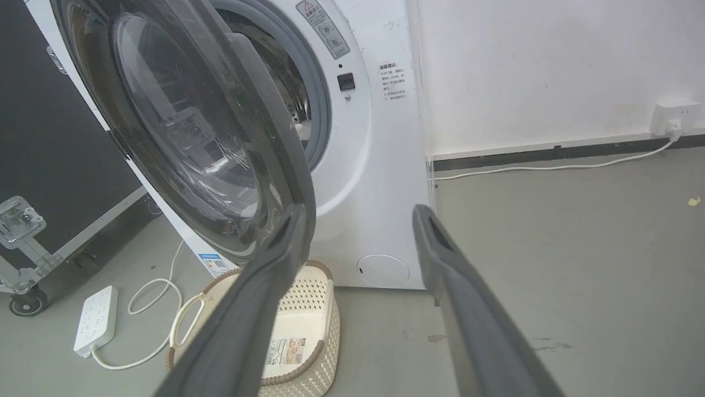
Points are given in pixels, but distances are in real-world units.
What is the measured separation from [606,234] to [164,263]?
1346mm

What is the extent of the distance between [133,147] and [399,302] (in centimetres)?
62.3

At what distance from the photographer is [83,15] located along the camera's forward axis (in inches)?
13.99

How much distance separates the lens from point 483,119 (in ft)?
2.869

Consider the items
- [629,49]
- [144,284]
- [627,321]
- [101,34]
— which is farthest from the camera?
[144,284]

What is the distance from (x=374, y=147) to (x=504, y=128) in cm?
65.8

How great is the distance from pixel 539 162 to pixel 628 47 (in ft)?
1.227

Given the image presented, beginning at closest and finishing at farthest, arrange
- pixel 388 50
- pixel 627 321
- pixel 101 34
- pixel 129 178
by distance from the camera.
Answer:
1. pixel 388 50
2. pixel 101 34
3. pixel 627 321
4. pixel 129 178

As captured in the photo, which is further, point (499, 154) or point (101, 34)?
point (499, 154)

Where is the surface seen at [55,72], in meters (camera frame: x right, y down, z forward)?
(-1.027, -0.436, 0.883)

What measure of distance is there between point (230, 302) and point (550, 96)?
3.294 ft

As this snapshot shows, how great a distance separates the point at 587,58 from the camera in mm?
718

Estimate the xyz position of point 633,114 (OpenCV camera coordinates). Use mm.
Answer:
(831, -248, 772)

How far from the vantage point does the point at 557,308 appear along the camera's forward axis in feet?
1.750

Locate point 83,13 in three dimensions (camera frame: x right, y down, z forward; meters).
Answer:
(-0.372, -0.256, 0.351)

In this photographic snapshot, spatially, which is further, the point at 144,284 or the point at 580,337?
the point at 144,284

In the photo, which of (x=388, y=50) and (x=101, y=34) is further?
(x=101, y=34)

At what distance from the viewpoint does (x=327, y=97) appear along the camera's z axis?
1.363 feet

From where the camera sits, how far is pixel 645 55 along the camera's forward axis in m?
0.685

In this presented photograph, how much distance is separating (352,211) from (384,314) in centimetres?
27.1

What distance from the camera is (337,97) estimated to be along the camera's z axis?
40.8 cm

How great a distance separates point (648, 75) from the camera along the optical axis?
710 millimetres

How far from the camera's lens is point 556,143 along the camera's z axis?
34.04 inches
